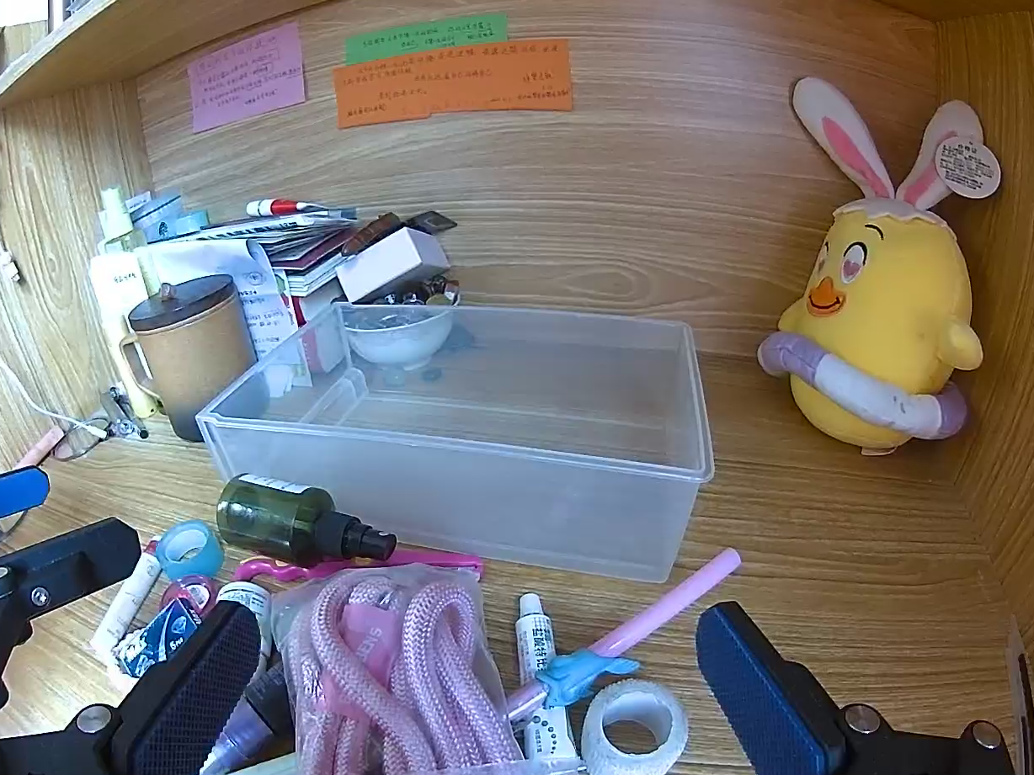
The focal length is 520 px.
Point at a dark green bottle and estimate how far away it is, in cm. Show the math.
Pixel: (296, 525)
Endpoints: (295, 564), (317, 488)
Size in the image = √((317 − 295)² + (564 − 488)²) = 79 px
Actual size ≈ 3.9 cm
Depth = focal length × actual size / size in the image = 520 × 3.9 / 79 = 25.7 cm
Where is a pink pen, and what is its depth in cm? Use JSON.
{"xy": [633, 631], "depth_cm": 18.3}
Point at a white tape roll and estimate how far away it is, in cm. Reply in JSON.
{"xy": [647, 703], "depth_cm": 17.2}
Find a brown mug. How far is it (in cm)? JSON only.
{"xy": [189, 331], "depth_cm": 32.0}
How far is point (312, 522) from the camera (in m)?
0.238
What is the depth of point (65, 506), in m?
0.323
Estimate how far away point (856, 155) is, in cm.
25.2
